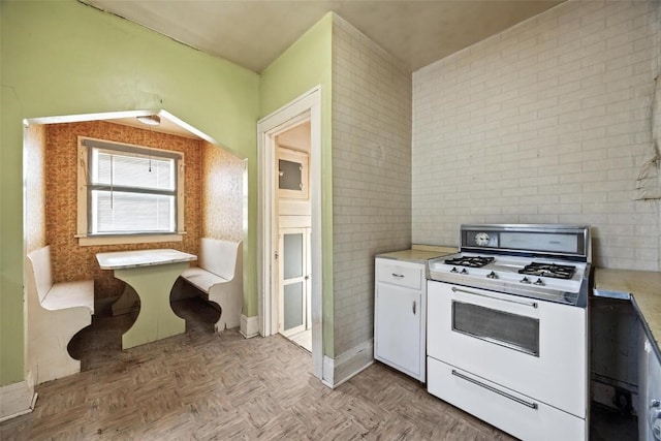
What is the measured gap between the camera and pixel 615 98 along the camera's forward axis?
1.78m

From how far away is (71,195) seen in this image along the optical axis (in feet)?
11.1

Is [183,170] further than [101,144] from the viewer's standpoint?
Yes

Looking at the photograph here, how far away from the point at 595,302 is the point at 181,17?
368cm

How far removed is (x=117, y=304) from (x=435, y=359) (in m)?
3.96

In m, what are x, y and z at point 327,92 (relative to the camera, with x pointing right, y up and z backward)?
(-0.02, 0.99, -2.06)

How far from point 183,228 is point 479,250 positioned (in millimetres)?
4081

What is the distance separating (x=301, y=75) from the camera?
2334mm

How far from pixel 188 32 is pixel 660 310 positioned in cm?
333

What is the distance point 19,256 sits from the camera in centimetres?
174

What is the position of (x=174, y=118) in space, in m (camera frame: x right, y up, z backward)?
(-1.39, 0.91, -2.37)

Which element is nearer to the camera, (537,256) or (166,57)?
(537,256)

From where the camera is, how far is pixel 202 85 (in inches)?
99.5

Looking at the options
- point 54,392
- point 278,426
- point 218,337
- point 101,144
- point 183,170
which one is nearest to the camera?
point 278,426

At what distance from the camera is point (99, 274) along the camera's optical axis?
353cm

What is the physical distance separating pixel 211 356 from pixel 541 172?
320 centimetres

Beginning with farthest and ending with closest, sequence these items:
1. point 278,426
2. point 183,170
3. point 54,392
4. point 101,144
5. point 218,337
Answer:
point 183,170 > point 101,144 > point 218,337 > point 54,392 > point 278,426

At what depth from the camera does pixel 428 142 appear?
9.01 feet

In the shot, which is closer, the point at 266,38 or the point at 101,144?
the point at 266,38

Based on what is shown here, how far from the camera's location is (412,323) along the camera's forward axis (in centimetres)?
204

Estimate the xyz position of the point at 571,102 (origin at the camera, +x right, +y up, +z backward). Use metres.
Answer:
(1.75, 0.86, -1.93)

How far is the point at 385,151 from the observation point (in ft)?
8.27

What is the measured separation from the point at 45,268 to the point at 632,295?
15.0 feet
